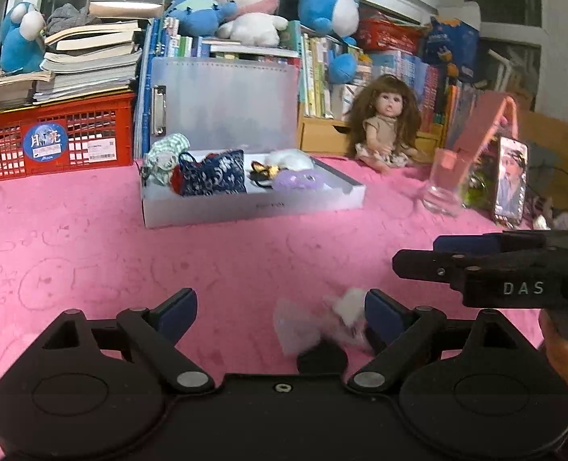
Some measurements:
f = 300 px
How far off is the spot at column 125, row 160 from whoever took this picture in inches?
The photo places the spot at column 125, row 160 at a depth of 20.7 inches.
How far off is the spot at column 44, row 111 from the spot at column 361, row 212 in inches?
Going straight from the spot at column 361, row 212 to the spot at column 44, row 111 covers 23.8 inches.
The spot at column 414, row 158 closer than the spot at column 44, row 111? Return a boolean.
False
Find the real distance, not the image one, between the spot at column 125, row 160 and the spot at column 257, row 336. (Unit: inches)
From the spot at column 125, row 160 to the spot at column 257, row 336 it is 19.1 inches.
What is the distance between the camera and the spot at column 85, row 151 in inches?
The distance from the camera to the spot at column 85, row 151 is 19.1 inches.
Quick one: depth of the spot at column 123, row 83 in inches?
The camera sees the spot at column 123, row 83 at a depth of 17.6 inches.
